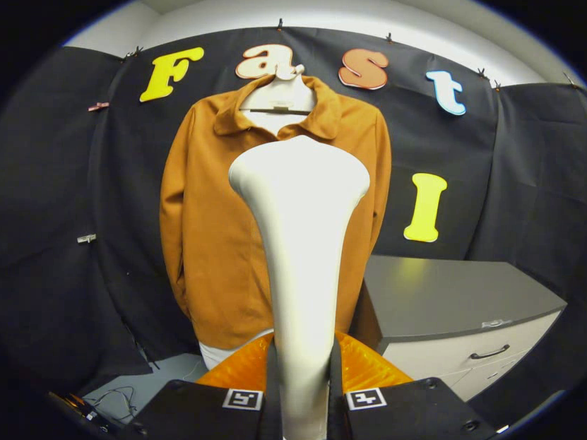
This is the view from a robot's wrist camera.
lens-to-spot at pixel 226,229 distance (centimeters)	42.6
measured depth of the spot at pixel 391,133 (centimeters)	78.9
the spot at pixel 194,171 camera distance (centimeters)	40.9
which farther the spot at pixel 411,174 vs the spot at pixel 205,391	spot at pixel 411,174
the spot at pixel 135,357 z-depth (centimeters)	90.7
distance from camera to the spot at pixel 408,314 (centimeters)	29.2
